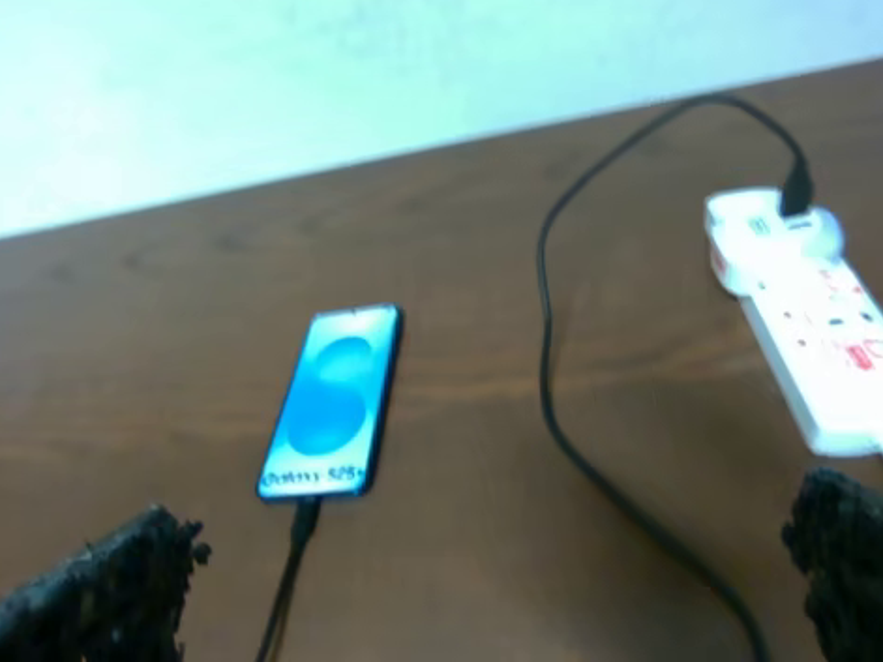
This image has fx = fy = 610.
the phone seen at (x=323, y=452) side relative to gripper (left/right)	left
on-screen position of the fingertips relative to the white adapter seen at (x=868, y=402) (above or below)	below
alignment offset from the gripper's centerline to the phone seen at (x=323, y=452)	left 9.0 centimeters, down 16.2 centimeters
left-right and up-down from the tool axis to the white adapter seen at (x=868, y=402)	right 19.9 centimeters, down 8.9 centimeters
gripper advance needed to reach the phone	24.1 centimeters
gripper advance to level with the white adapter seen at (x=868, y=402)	18.5 centimeters
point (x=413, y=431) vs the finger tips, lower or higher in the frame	higher
